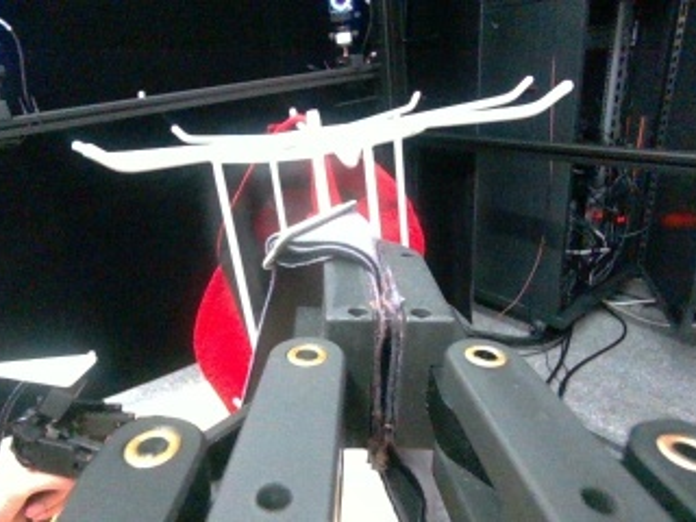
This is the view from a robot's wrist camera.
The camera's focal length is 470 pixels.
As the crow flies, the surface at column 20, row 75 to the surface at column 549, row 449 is 126cm.
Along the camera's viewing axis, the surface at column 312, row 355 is 7cm out.
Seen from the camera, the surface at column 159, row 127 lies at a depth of 116cm.
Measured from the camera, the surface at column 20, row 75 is 99cm away.
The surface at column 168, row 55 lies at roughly 116cm from the camera.
